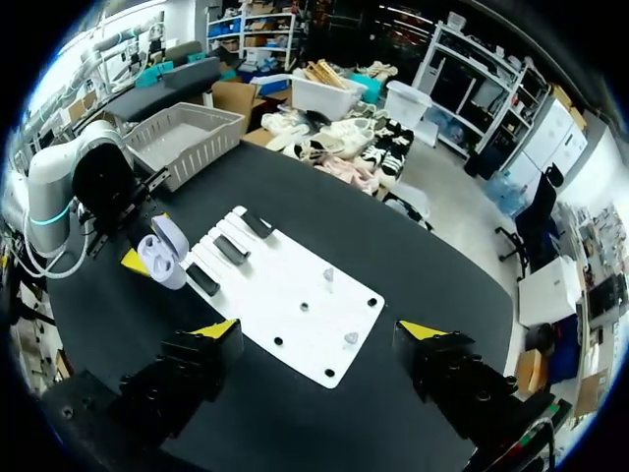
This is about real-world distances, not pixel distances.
Prompt: need distance point (202, 158) to point (261, 410)
Write numbers in words.
Response: Forty-eight centimetres

Prompt: How far does the camera sit from point (192, 221)? Write numbers in words.
Response: Thirty-three centimetres

Prompt: Range to point (420, 282)? Write numbers in words.
Response: Thirty-four centimetres

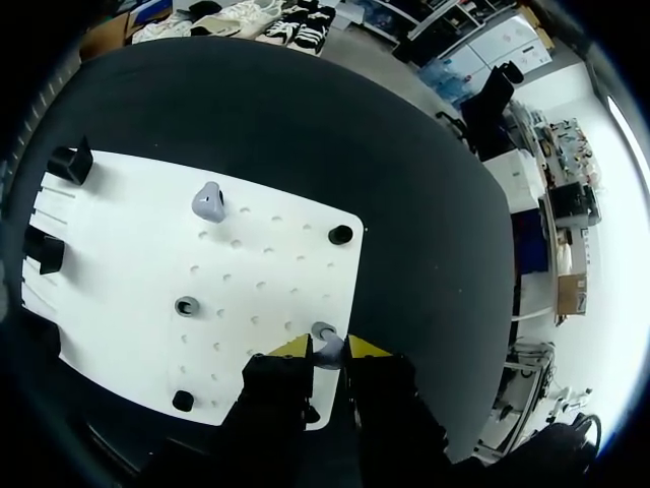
Prompt: need distance point (307, 182) to point (174, 229)
Write numbers in words.
Response: Nine centimetres

Prompt: How far does the camera sit from point (334, 245)? Write numbers in words.
Response: Fourteen centimetres

Prompt: Range to point (472, 225)? Write numbers in words.
Response: Twenty-four centimetres

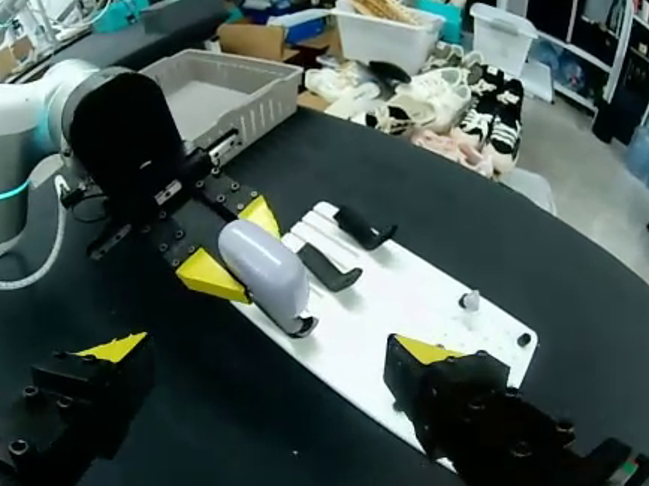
Prompt: need distance point (228, 417) to point (132, 355)
Write numbers in words.
Response: Twenty-one centimetres

Prompt: How far does the camera sit from point (419, 417)? Write numbers in words.
Response: Eight centimetres

Prompt: Range to point (228, 417)? Write numbers in words.
Response: Twenty-four centimetres

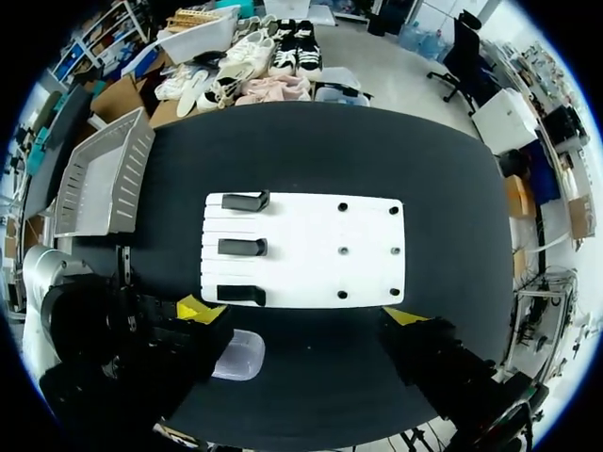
Prompt: need distance point (184, 256) to point (283, 228)
Write numbers in words.
Response: Sixteen centimetres

Prompt: How far does the camera sit from point (184, 256)? Write numbers in words.
Response: Twenty-six centimetres

Prompt: Range to point (247, 302)? Write numbers in words.
Response: Twenty-six centimetres

